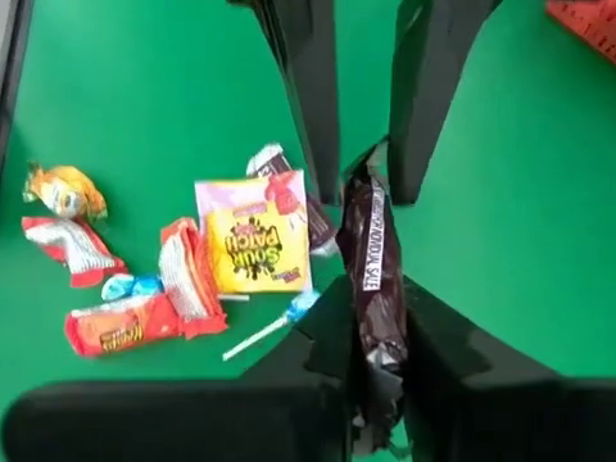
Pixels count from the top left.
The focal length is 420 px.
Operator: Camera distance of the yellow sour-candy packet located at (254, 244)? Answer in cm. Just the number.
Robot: 28.1
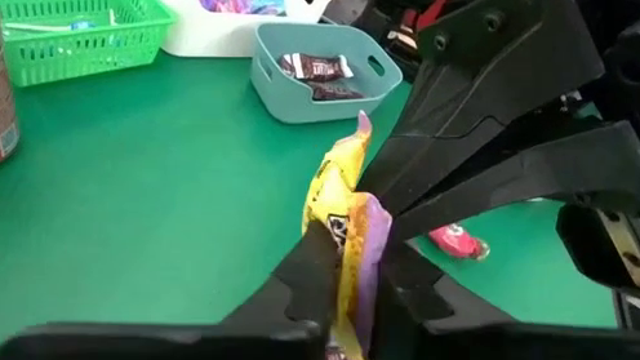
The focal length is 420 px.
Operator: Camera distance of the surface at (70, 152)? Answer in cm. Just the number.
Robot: 30.5
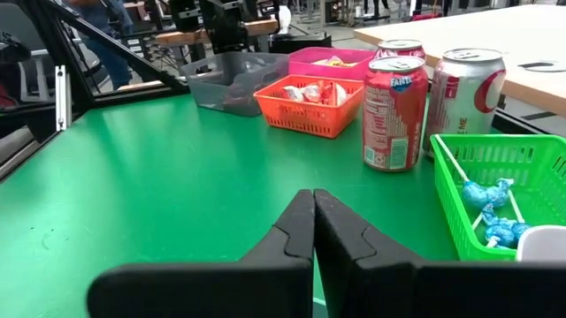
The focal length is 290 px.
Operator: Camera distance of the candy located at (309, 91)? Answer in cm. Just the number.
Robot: 44.4
